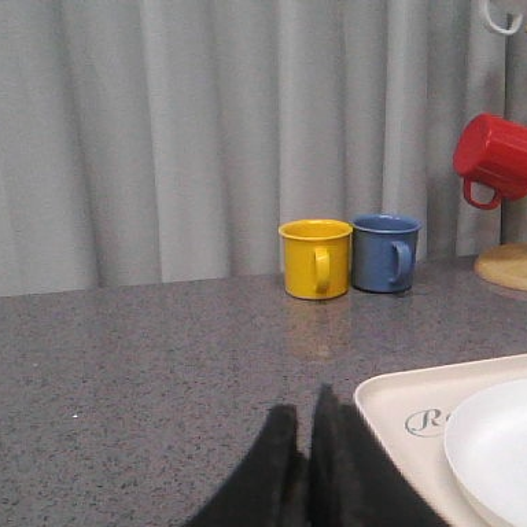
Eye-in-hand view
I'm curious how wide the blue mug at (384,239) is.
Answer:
6.7 cm
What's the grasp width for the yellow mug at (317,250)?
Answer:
6.7 cm
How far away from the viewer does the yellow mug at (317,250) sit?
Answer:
66.6 cm
